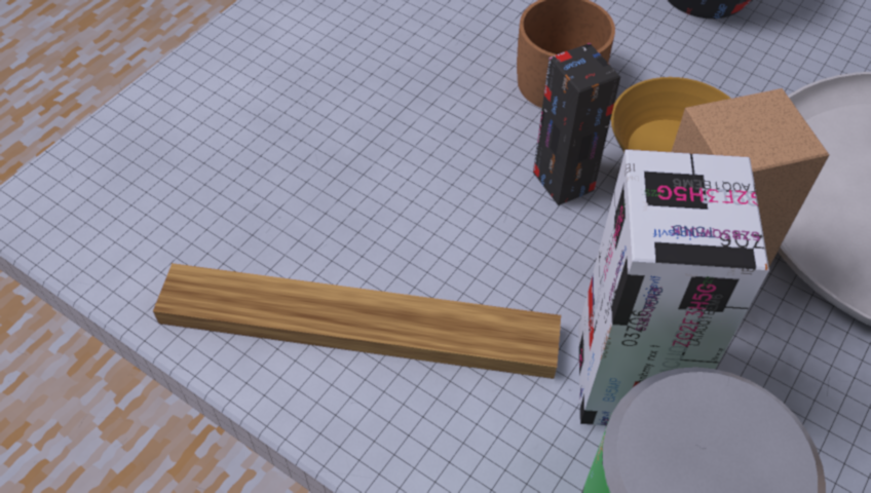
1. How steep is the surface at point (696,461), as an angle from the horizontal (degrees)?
0
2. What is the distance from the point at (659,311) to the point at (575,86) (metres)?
0.139
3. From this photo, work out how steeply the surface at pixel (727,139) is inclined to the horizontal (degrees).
0
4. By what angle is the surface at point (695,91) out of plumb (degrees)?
28
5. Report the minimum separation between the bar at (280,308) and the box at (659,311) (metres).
0.010
